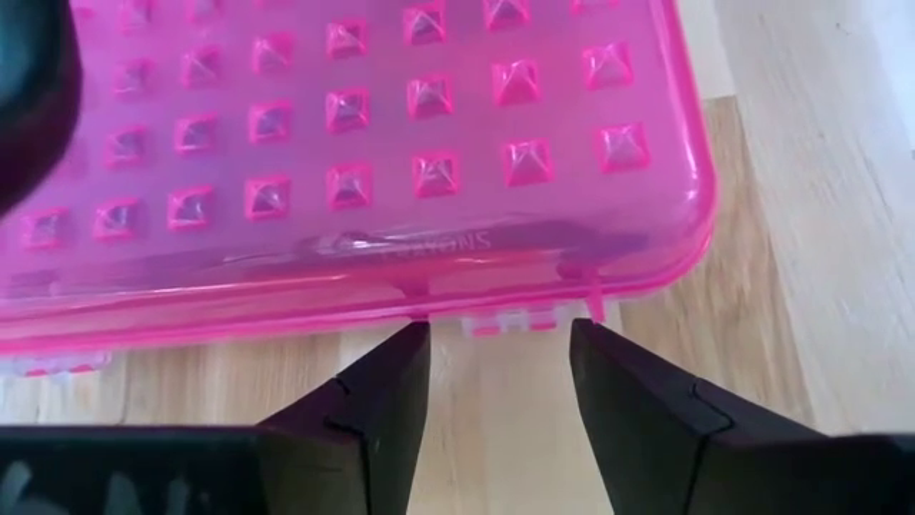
The lid at pixel (350, 162): offset from the fingertips, in the hand frame?
=> 32 millimetres left, 42 millimetres up and 2 millimetres back, gripper frame.
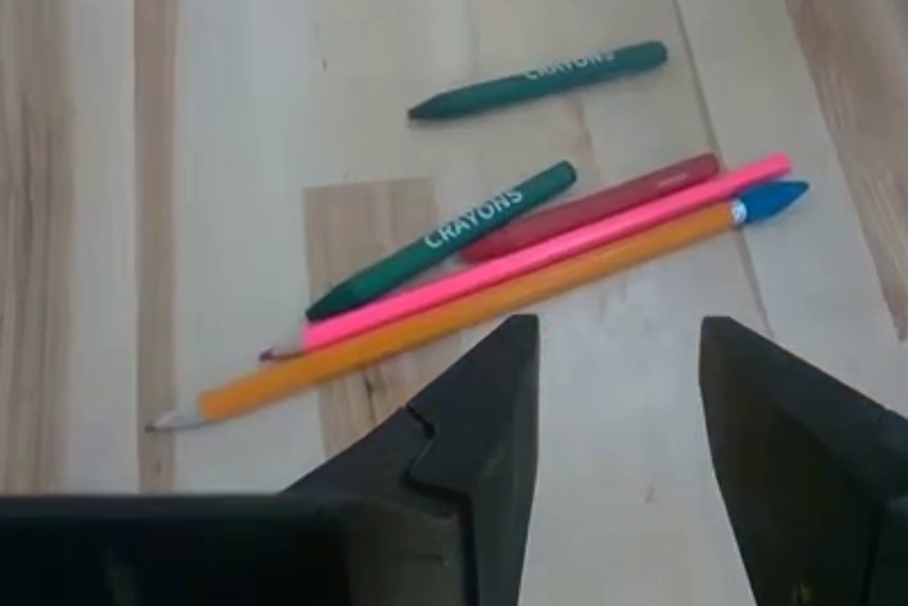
The orange pencil at pixel (292, 374): offset from the fingertips, in the hand frame?
=> 78 millimetres left, 50 millimetres down and 69 millimetres forward, gripper frame.
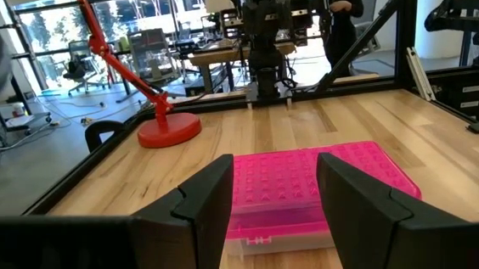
The pink lid at pixel (277, 204): offset from the fingertips, in the hand frame?
=> 15 millimetres right, 118 millimetres down and 131 millimetres forward, gripper frame.
